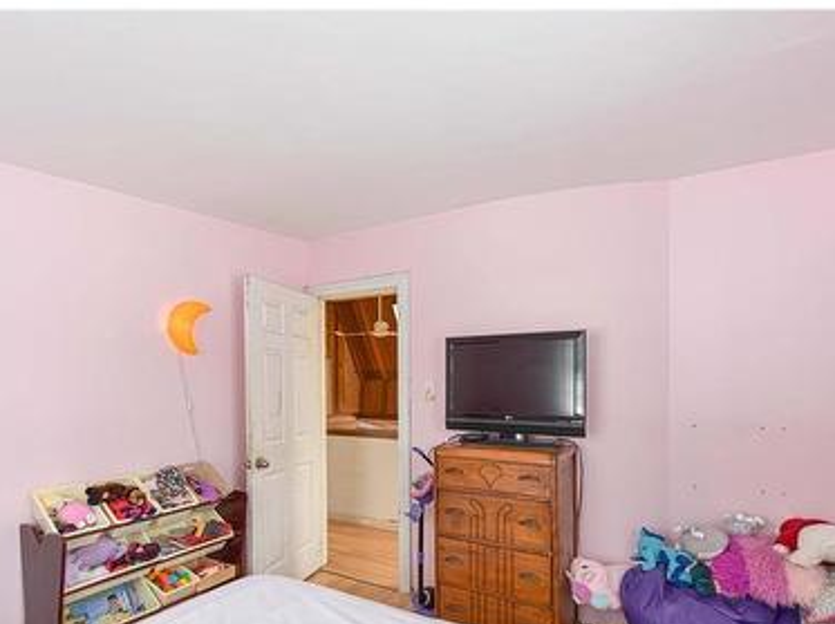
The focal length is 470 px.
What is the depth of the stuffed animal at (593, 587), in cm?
228.5
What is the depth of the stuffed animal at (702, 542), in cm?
217.8
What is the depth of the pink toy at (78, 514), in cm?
208.8
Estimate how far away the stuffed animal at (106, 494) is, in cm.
228.2
